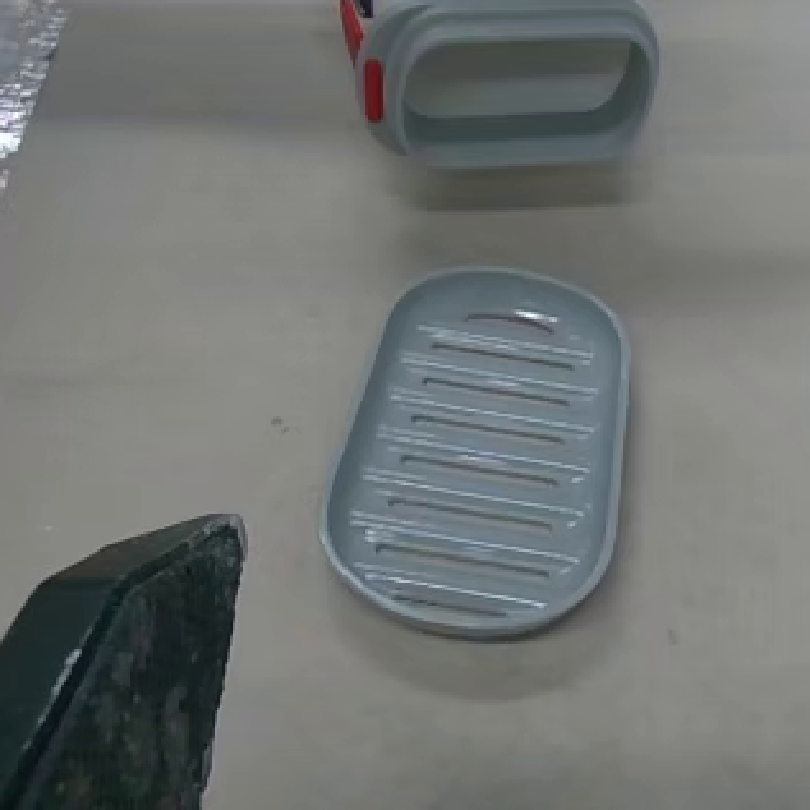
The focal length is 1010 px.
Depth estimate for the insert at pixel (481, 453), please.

About 20.4 centimeters.

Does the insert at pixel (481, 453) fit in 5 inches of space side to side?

yes

